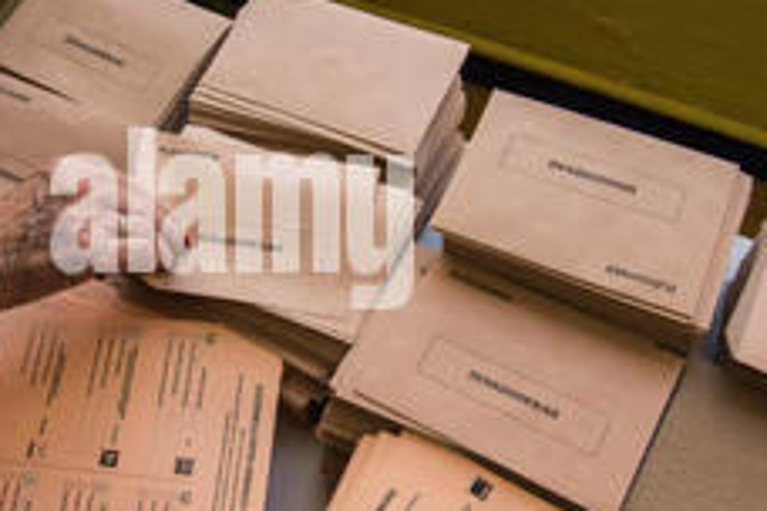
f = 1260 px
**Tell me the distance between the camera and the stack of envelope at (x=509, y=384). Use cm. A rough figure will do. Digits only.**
66

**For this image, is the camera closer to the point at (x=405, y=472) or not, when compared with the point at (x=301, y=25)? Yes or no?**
Yes

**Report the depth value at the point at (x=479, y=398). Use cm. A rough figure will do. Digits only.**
65

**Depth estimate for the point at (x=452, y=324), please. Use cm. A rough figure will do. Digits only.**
68

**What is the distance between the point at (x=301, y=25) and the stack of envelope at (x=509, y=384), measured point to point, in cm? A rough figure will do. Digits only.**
27

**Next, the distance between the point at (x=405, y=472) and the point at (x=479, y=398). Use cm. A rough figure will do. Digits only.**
6

